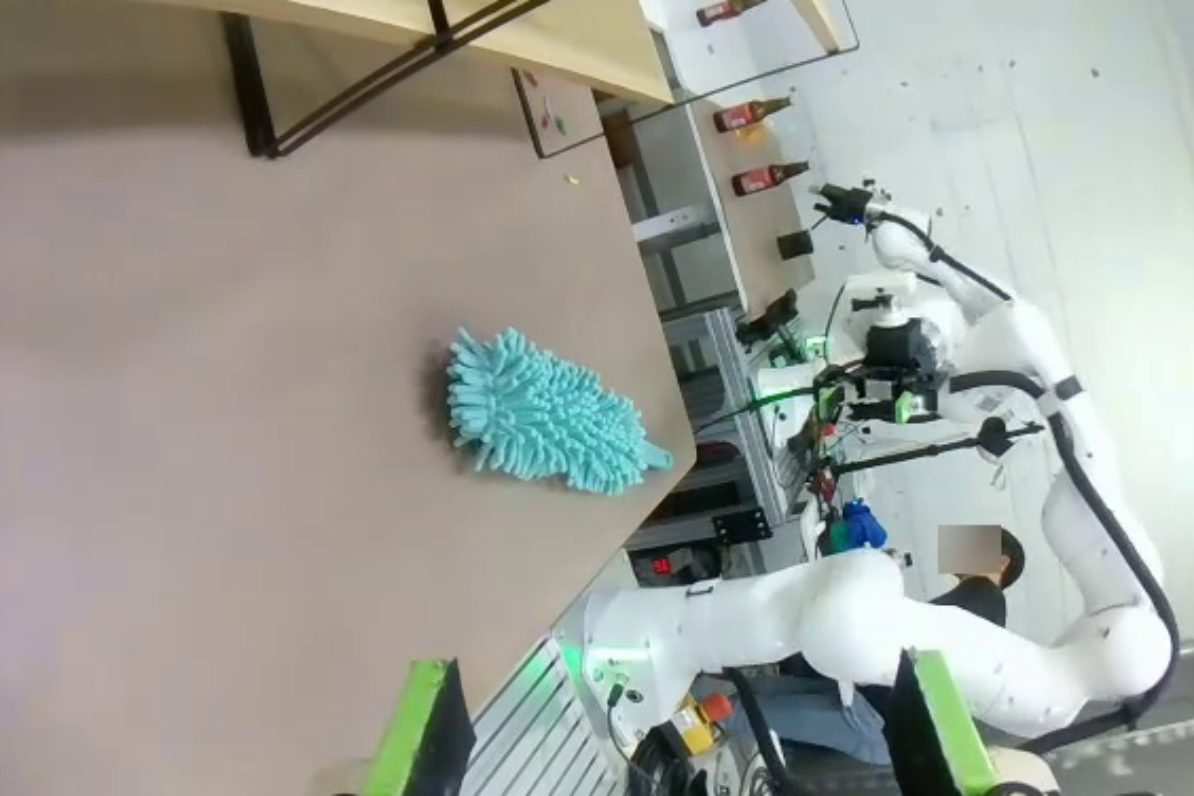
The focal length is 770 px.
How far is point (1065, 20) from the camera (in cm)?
246.1
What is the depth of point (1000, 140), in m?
2.707
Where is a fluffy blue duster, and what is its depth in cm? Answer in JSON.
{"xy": [536, 413], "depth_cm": 62.3}
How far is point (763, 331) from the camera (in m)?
1.923
